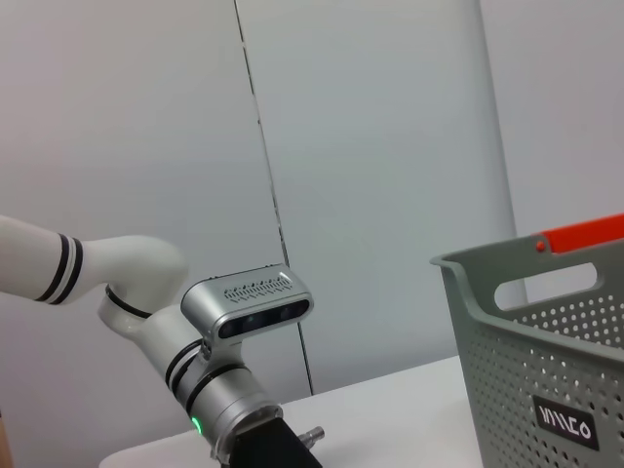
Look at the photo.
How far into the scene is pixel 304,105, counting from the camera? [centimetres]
Approximately 85.3 cm.
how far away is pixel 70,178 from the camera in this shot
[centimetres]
Approximately 79.3 cm.
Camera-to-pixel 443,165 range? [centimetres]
Approximately 90.0 cm.
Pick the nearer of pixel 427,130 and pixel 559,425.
Pixel 559,425.
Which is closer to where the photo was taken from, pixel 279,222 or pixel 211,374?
Pixel 211,374.
